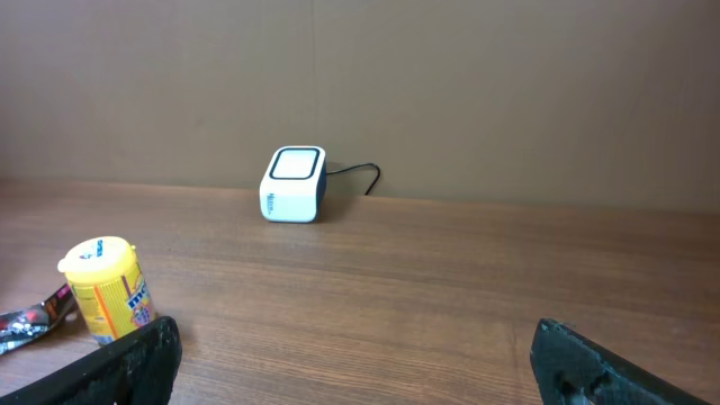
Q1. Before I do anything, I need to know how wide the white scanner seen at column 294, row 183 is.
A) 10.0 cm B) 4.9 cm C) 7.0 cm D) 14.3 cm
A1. A) 10.0 cm

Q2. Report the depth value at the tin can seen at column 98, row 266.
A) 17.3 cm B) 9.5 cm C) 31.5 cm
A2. C) 31.5 cm

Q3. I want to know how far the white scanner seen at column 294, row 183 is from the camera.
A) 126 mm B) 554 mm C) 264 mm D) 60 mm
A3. B) 554 mm

